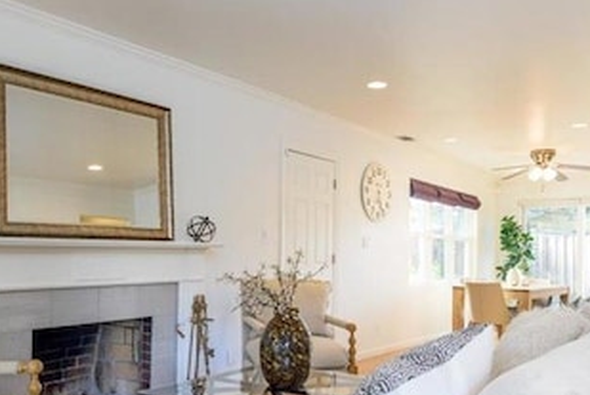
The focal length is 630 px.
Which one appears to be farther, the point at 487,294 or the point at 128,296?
the point at 487,294

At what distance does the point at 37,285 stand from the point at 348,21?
2.10 metres

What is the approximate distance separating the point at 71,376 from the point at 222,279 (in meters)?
1.18

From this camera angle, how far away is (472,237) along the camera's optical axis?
8.60 m

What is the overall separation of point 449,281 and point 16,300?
19.2 feet

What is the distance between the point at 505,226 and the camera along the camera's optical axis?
886 centimetres

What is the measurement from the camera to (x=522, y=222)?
912 cm

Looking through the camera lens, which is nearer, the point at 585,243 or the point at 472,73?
the point at 472,73

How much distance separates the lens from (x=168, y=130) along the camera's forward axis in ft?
13.1

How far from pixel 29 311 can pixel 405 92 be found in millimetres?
2955

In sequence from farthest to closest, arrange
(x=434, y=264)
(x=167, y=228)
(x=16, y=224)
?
(x=434, y=264)
(x=167, y=228)
(x=16, y=224)

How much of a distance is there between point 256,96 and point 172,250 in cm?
141

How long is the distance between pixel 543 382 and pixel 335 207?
183 inches

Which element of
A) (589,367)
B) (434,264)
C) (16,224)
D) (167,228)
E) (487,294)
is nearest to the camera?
(589,367)

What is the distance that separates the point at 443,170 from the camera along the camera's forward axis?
7.65 m

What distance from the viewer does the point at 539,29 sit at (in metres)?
3.37

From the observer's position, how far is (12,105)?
10.6ft

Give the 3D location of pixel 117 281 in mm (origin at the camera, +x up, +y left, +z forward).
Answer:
(-493, 1026, 3639)

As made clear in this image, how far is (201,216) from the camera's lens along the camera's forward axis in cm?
425

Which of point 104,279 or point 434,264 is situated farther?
point 434,264

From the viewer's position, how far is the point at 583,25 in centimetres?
331

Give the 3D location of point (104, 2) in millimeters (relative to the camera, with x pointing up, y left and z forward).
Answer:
(937, 926, 3182)

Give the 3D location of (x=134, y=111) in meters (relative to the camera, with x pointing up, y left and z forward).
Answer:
(0.50, 0.95, 3.81)
